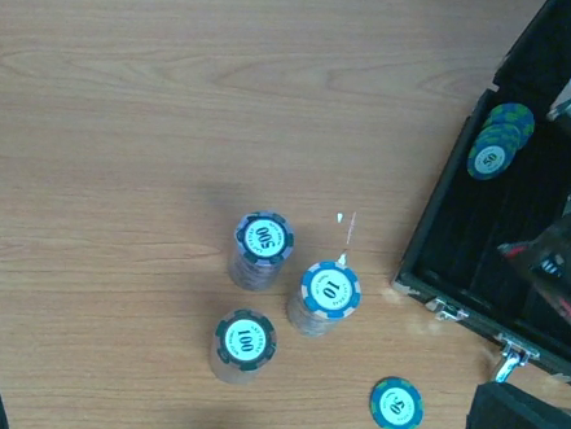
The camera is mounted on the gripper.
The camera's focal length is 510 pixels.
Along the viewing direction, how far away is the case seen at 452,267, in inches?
roughly 16.1 inches
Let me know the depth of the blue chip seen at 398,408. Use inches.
roughly 14.7 inches
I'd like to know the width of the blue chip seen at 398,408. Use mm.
roughly 40 millimetres
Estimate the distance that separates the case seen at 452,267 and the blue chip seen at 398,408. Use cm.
roughly 12.1 centimetres
